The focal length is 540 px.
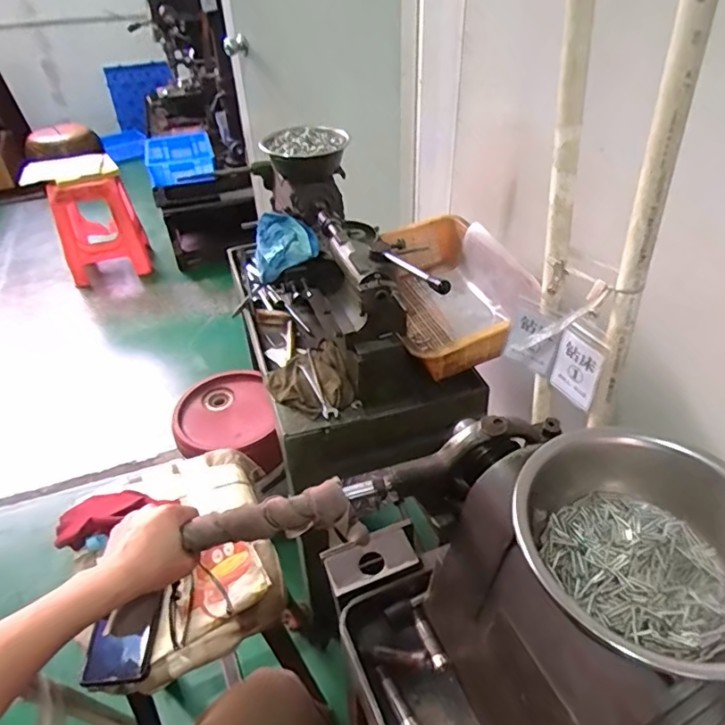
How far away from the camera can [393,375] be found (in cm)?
91.6

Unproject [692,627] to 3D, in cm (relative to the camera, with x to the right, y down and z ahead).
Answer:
(22.2, 17.8, 36.0)

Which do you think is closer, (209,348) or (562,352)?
(562,352)

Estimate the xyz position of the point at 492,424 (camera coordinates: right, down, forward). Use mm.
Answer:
(127, 61, 525)

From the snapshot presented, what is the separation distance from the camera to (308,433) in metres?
0.884

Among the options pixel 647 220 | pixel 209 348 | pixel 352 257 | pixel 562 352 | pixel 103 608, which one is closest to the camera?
pixel 103 608

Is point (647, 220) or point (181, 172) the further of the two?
point (181, 172)

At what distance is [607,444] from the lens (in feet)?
1.369

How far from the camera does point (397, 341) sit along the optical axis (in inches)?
35.06

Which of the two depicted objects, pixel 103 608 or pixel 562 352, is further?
pixel 562 352

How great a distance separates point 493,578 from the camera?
0.491 metres

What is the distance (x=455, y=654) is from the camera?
0.603 m

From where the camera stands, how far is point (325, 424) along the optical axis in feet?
2.910

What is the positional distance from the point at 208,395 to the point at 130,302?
1.429 metres

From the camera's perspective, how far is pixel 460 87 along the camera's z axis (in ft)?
4.217

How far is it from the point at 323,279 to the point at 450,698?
0.732m

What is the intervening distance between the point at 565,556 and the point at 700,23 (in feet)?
1.322

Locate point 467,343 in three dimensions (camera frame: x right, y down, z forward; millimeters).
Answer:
(173, -32, 885)

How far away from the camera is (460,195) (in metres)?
1.429

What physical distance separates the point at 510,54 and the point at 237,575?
3.685 feet

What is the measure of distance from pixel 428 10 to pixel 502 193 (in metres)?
0.551

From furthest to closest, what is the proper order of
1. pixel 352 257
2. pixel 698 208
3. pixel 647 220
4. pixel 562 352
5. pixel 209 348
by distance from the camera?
pixel 209 348
pixel 352 257
pixel 698 208
pixel 562 352
pixel 647 220

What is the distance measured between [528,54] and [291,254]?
635mm
